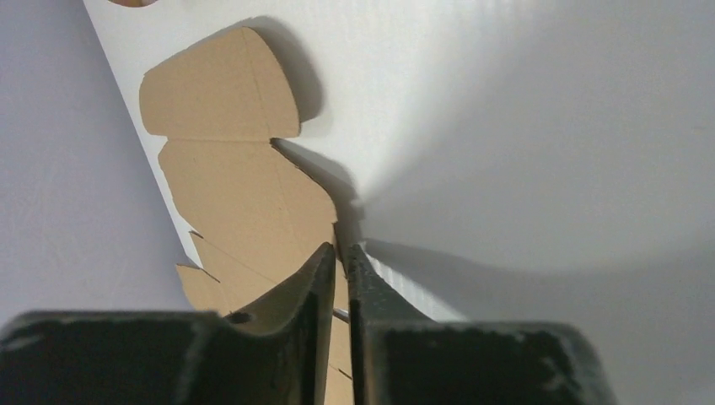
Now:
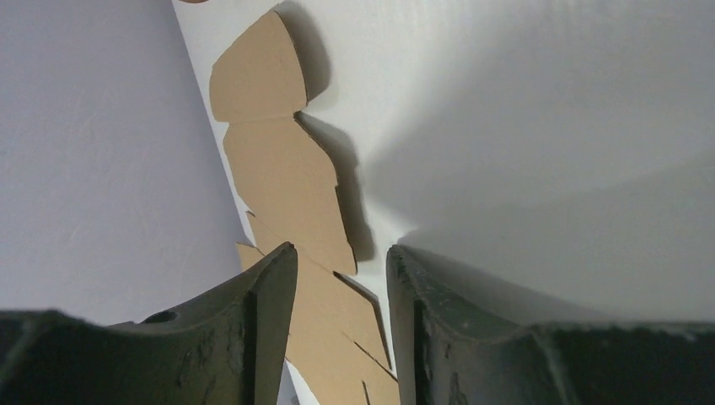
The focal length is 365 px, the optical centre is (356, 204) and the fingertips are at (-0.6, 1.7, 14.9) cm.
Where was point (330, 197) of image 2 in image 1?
[324, 232]
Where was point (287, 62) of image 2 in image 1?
[267, 84]
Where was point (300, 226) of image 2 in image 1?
[274, 254]
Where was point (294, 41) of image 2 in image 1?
[280, 63]
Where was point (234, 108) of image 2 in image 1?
[177, 123]
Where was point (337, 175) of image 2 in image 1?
[336, 211]
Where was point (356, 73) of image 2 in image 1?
[359, 104]
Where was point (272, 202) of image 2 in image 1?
[231, 226]
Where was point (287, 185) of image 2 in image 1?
[253, 209]
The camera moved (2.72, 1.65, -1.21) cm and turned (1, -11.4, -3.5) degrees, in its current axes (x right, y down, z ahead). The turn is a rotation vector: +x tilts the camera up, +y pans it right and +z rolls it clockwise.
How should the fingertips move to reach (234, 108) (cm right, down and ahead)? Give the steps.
In image 1: (177, 123)
Lens distortion: small
With the camera's turn undone = (177, 123) rotated by (-1, 11.4, 3.5) degrees = (265, 127)
Disparity in x = 265 - 234 = 31 px
Pixels from centre = 265 - 356 = -91 px
Depth = (focal length * move right - pixels from centre * move ahead) / disparity = (365 * 2.72 - (-91) * (-1.21)) / 31 = (992.8 - 110.11) / 31 = 882.69 / 31 = 28.5 cm
Right of the camera = (x - centre x) * depth / focal length = (234 - 356) * 28.5 / 365 = -9.5 cm
Down from the camera = (y - centre y) * depth / focal length = (108 - 204) * 28.5 / 365 = -7.5 cm
Offset = (right, down, depth) - fingertips = (-9.5, -7.5, 28.5) - (-0.6, 1.7, 14.9) = (-8.9, -9.2, 13.6) cm
Is that point where the fingertips would close? no
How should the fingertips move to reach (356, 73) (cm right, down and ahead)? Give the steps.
In image 1: (359, 104)
Lens distortion: small
With the camera's turn undone = (359, 104) rotated by (-1, 11.4, 3.5) degrees = (439, 111)
Disparity in x = 439 - 356 = 83 px
Pixels from centre = 439 - 356 = 83 px
Depth = (focal length * move right - pixels from centre * move ahead) / disparity = (365 * 2.72 - 83 * (-1.21)) / 83 = (992.8 - (-100.43)) / 83 = 1093.23 / 83 = 13.2 cm
Right of the camera = (x - centre x) * depth / focal length = (356 - 356) * 13.2 / 365 = 0.0 cm
Down from the camera = (y - centre y) * depth / focal length = (73 - 204) * 13.2 / 365 = -4.7 cm
Offset = (right, down, depth) - fingertips = (0.0, -4.7, 13.2) - (-0.6, 1.7, 14.9) = (0.6, -6.4, -1.7) cm
Is that point where the fingertips would close? no
